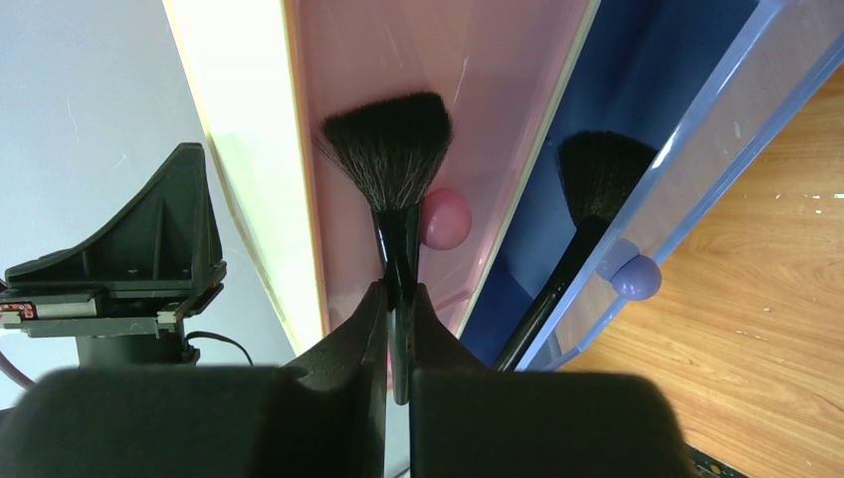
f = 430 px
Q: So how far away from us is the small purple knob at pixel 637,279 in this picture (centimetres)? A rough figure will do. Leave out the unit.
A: 17
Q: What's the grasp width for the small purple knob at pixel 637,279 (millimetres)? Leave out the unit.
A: 19
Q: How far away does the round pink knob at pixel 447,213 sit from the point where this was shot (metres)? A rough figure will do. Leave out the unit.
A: 0.14
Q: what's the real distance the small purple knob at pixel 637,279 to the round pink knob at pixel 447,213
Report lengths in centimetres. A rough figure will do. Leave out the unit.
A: 9
